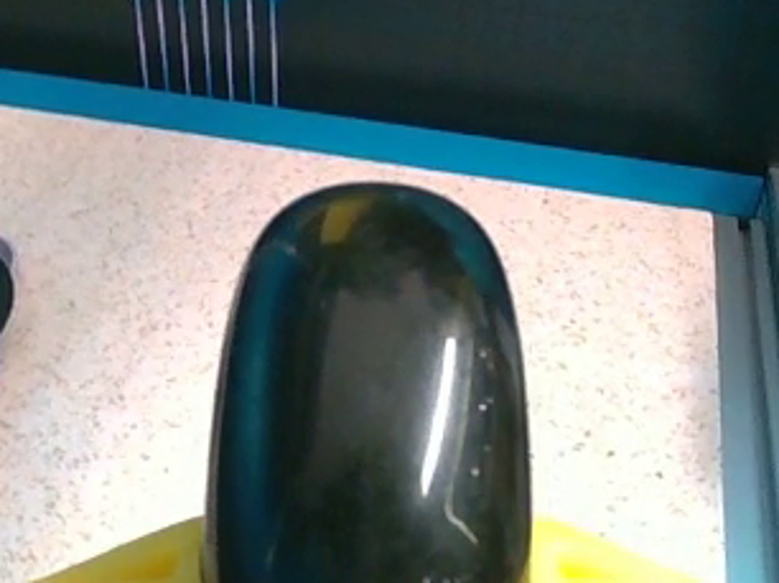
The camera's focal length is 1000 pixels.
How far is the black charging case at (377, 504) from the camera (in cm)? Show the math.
True size ≈ 1.9 cm
Edge pixels: (208, 500), (529, 508)
Apparent size = sqrt((529 - 208)^2 + (508 - 500)^2) = 321 px
Distance from the camera = focal length * true size / apparent size = 1000 * 1.9 / 321 = 5.9 cm
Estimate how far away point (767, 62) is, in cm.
65.2
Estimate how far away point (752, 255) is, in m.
0.628
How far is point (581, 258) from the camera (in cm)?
60.3
